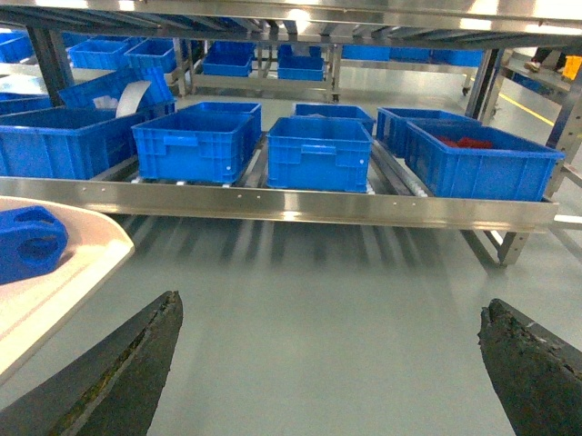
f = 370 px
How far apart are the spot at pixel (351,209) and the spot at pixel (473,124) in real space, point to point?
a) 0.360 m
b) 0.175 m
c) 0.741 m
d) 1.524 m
c
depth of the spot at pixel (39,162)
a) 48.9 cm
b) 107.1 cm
b
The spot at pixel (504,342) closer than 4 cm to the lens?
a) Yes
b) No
b
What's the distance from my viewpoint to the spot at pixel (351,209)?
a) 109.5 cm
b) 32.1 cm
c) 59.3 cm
a
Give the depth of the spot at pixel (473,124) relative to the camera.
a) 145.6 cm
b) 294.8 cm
a
